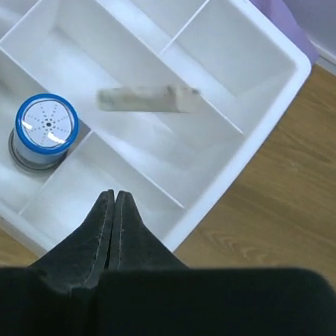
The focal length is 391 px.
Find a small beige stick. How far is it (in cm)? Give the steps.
Pixel: (149, 99)
Edge pixels: (150, 87), (150, 112)
Apparent size = 112 - 87 = 25 px
Physical size ≈ 1.4 cm
Distance = focal length * physical size / apparent size = 391 * 1.4 / 25 = 21.9 cm
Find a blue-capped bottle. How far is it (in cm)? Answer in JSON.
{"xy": [48, 127], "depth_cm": 17.0}
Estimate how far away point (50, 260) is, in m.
0.085
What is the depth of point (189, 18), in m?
0.235
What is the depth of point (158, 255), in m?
0.087
